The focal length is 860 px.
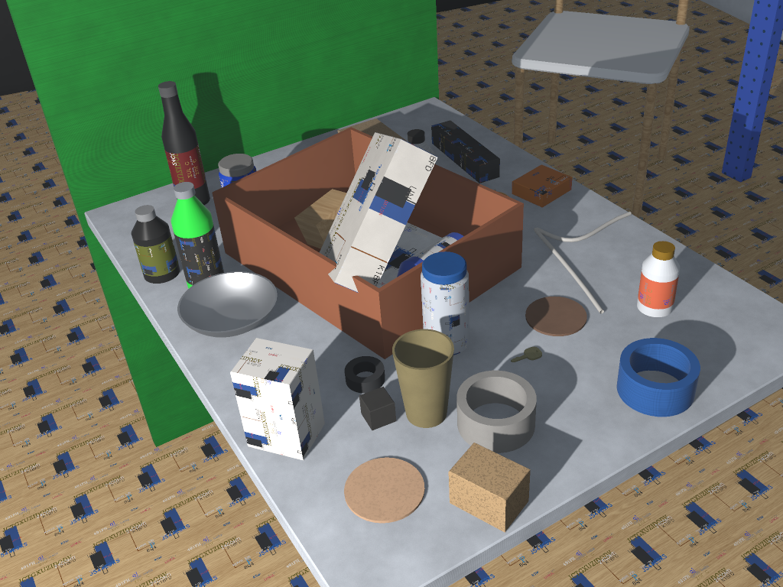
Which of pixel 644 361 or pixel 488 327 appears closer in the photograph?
pixel 644 361

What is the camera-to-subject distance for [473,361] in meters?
1.215

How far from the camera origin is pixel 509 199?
132.6 cm

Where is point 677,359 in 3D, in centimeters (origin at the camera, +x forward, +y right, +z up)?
(114.6, 37.9, -8.8)

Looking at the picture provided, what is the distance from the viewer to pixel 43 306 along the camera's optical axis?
2.452m

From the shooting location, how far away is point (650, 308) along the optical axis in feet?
4.140

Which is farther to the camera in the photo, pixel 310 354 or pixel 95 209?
pixel 95 209

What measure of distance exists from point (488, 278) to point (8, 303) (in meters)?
1.692

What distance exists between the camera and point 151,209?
1363 millimetres

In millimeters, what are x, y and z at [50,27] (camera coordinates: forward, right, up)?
(1420, -561, 438)

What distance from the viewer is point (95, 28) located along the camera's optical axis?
4.788 feet

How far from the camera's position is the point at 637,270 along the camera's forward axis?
1.360m

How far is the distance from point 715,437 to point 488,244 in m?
0.924

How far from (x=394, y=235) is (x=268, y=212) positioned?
376 mm

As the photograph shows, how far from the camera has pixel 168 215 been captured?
158.3cm

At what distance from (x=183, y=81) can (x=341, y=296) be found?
0.610 metres

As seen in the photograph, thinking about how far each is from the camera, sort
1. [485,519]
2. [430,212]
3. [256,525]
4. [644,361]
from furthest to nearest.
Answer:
[256,525] → [430,212] → [644,361] → [485,519]
